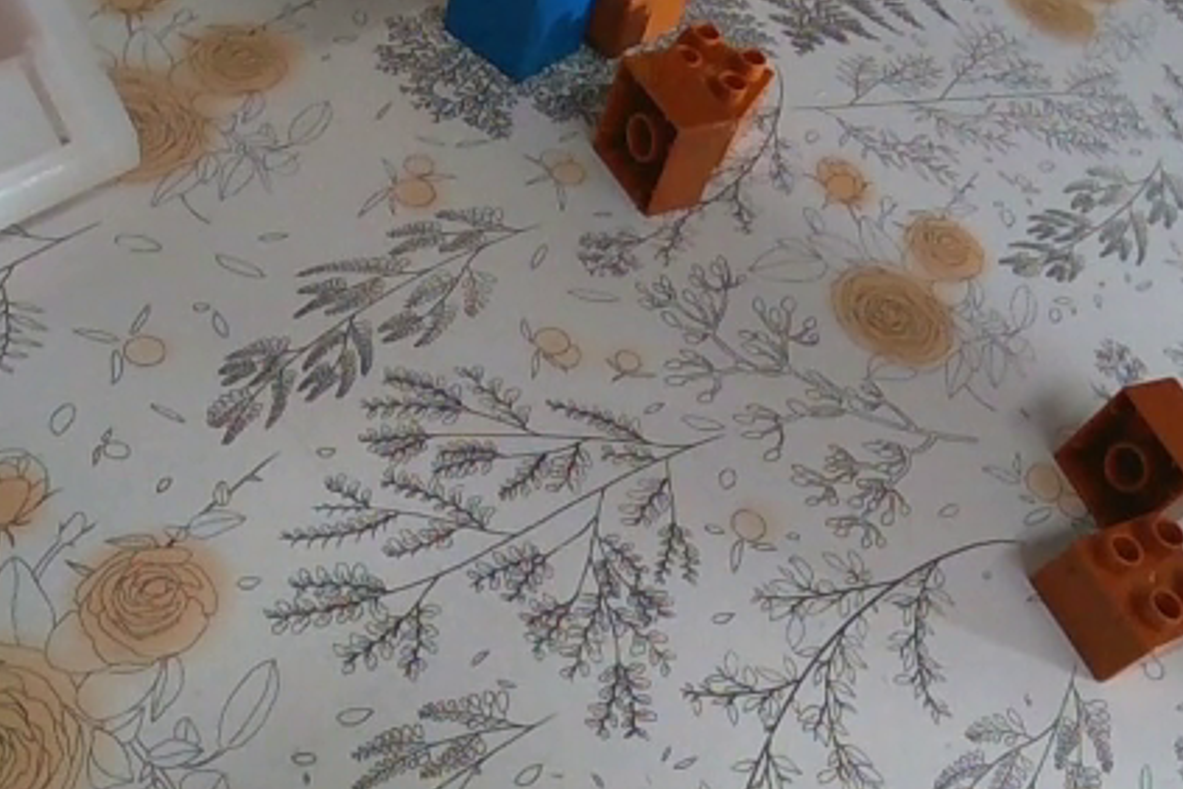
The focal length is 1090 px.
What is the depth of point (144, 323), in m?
0.255
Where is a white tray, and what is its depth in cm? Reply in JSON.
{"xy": [6, 124], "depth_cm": 22.5}
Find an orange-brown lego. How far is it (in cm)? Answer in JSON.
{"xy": [1125, 588], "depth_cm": 26.1}
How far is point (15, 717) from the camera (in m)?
0.203
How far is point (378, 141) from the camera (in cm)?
30.6
